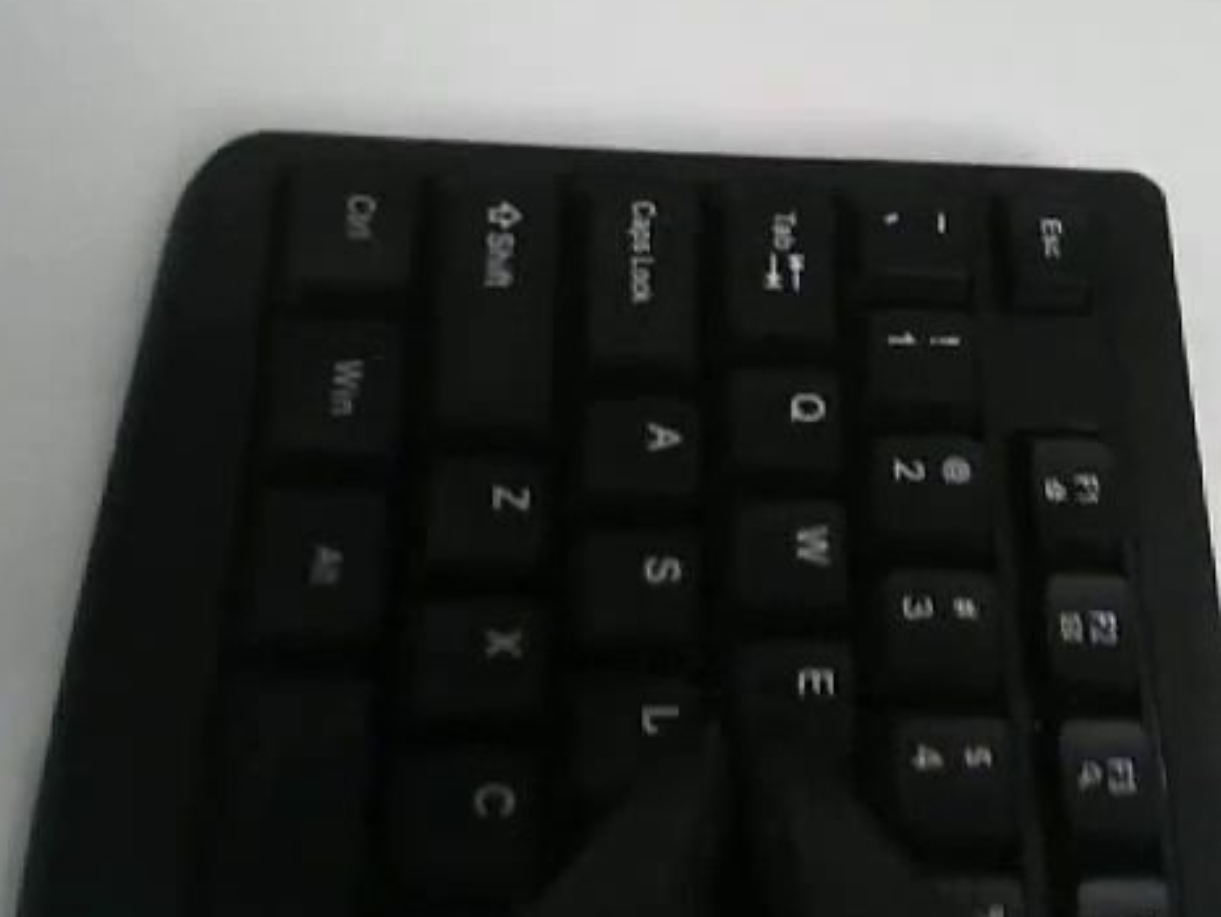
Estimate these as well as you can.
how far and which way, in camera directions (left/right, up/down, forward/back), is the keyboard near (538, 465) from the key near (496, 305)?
right: 0.006 metres / down: 0.021 metres / back: 0.006 metres
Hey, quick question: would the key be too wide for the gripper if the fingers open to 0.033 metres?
no
